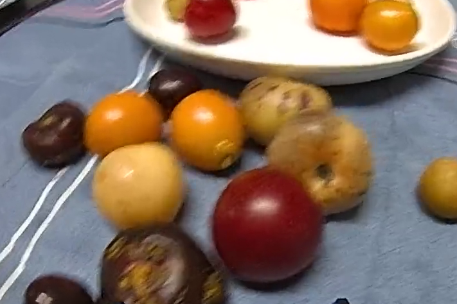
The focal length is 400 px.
**Which object has the greater depth, the plate or the orange at (128, 117)?**
For the plate versus the orange at (128, 117), the deeper object is the plate.

**What's the minimum gripper opening that fits around the dark red fruit at (267, 227) in cm?**
The dark red fruit at (267, 227) has a width of 3.7 cm.

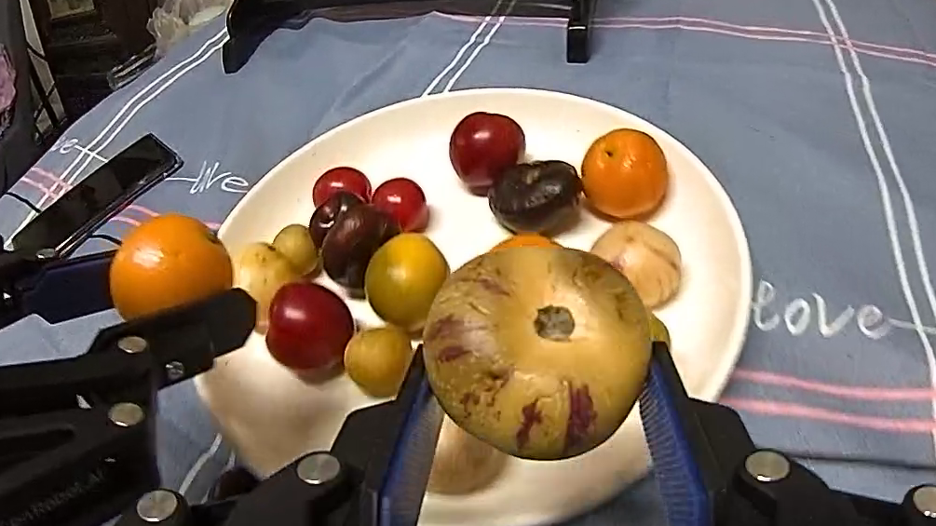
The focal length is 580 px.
**Which object has the greater depth, the white plate or the wrinkled dark fruit at (535, 196)?**
For the white plate versus the wrinkled dark fruit at (535, 196), the deeper object is the wrinkled dark fruit.

**What's the minimum gripper opening that fits around the pale yellow fruit at (535, 339) in cm?**
The pale yellow fruit at (535, 339) has a width of 4.2 cm.

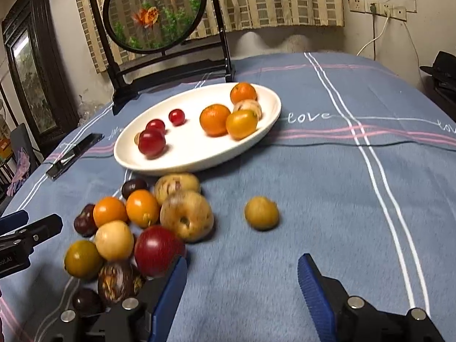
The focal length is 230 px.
**Which object has the greater depth, the plate or the speckled yellow fruit at (261, 214)?**
For the plate versus the speckled yellow fruit at (261, 214), the deeper object is the plate.

**What's the minimum gripper opening that fits around the speckled yellow fruit at (261, 214) in cm?**
The speckled yellow fruit at (261, 214) has a width of 2.8 cm.

